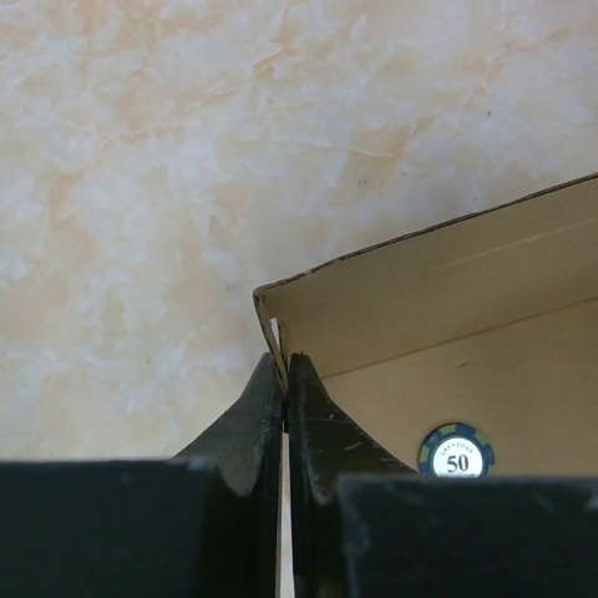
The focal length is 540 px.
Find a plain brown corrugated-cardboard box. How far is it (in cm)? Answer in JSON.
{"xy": [497, 360], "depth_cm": 28.4}
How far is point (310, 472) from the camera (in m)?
0.073
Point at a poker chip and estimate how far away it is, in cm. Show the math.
Pixel: (456, 455)
Endpoints: (420, 450), (492, 450)
Span in pixels = 492 - 420 = 72 px
Actual span ≈ 3.8 cm
Distance from the camera = focal length × actual span / span in pixels = 540 × 3.8 / 72 = 28.5 cm
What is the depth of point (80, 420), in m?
0.310
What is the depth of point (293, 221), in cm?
32.0
